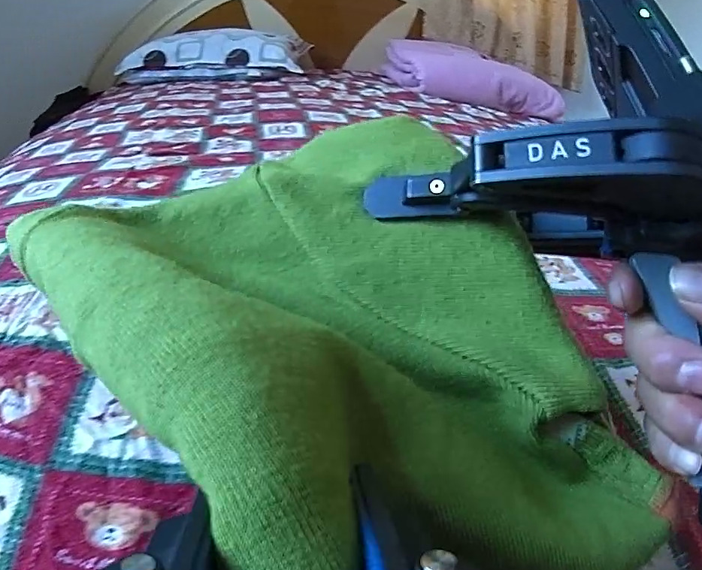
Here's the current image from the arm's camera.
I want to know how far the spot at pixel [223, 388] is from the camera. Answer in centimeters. Roughly 10.5 centimeters from the viewpoint.
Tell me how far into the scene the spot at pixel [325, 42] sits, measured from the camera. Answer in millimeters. Approximately 1613 millimeters.
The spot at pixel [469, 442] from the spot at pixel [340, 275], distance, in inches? 3.5 inches or so.
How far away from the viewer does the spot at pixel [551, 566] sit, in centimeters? Somewhere near 11.4 centimeters.
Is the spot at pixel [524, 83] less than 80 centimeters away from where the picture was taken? no
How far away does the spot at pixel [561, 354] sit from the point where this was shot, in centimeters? About 16.8 centimeters.
